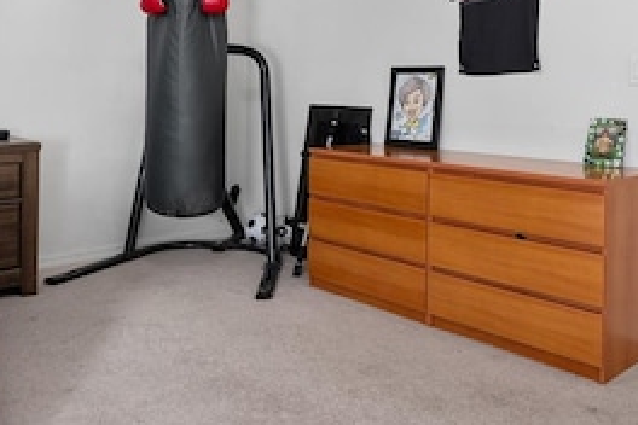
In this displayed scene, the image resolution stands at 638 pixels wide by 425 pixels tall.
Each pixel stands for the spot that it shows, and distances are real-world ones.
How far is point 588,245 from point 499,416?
26.6 inches

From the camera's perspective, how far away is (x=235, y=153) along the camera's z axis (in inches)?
195

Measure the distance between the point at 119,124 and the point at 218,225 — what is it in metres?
1.00

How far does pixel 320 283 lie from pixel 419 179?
89 cm

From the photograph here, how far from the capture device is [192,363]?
2.83 metres

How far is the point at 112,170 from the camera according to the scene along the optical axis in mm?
4396

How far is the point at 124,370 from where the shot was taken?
9.08 feet

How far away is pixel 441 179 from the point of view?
307 cm

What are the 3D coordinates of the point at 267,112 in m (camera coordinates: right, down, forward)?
(-0.29, -0.58, 4.04)

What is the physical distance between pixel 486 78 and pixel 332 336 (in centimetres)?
142

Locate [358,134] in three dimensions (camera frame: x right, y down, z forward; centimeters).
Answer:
(23, -46, 409)

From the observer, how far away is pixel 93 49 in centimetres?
419

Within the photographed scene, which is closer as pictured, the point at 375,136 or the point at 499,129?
the point at 499,129

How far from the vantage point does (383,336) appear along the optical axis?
3.10m

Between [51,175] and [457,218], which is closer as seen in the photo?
[457,218]

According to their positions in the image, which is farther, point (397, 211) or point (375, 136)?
point (375, 136)

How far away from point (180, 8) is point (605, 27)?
6.42ft

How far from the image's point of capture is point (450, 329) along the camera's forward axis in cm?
315

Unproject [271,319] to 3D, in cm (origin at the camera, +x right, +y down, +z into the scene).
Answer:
(-20, 46, 331)

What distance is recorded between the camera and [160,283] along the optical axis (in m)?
3.86

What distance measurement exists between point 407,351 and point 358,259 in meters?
0.69
